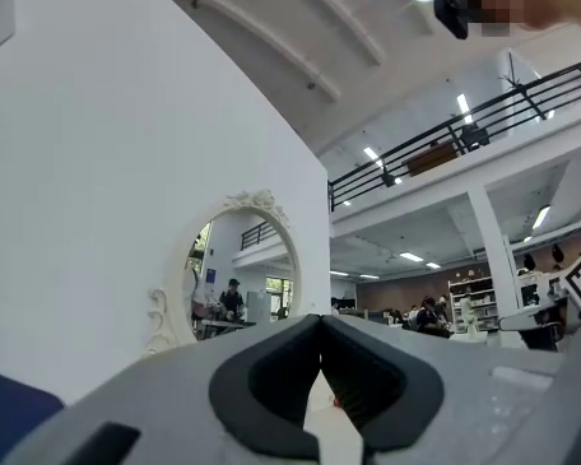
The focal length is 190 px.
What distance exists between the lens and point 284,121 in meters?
1.14

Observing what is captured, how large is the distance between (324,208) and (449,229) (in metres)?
3.94

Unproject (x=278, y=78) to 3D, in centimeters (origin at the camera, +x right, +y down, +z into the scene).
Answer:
(-40.5, -374.2, 389.6)

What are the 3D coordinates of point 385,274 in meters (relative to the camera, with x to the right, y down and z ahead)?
(3.339, 1.547, 6.233)

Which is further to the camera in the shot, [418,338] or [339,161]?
[339,161]

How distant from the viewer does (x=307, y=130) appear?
5236mm

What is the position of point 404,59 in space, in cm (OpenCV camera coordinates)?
(244.7, -393.9, 287.0)

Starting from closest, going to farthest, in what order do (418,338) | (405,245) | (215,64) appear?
(418,338), (215,64), (405,245)

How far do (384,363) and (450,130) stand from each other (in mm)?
3673

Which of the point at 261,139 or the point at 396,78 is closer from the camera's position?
the point at 261,139

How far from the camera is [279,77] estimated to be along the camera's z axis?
12.651 feet

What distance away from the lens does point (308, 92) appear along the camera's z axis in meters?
4.15

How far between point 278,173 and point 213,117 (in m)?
0.41

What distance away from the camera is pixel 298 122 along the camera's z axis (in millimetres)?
5056

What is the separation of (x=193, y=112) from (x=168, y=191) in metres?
0.39

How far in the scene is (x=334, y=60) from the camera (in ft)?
11.23

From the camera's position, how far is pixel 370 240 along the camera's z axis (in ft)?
13.62

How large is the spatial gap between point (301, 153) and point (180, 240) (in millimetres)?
875

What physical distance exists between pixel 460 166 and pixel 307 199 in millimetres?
2345

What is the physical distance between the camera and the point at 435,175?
7.008 feet

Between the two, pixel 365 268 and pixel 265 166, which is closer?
pixel 265 166

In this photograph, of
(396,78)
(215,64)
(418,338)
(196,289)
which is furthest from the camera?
(396,78)

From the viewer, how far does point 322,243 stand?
3.416 ft
